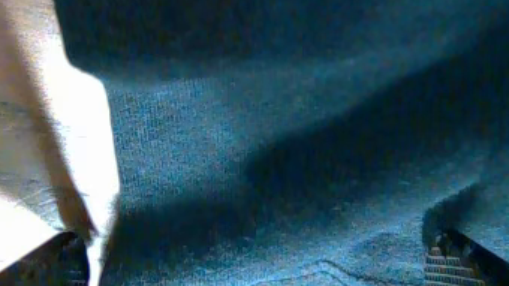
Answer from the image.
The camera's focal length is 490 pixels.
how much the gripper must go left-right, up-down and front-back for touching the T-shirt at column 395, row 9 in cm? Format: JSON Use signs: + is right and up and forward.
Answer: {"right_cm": 2.1, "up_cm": 5.1, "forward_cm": -0.4}
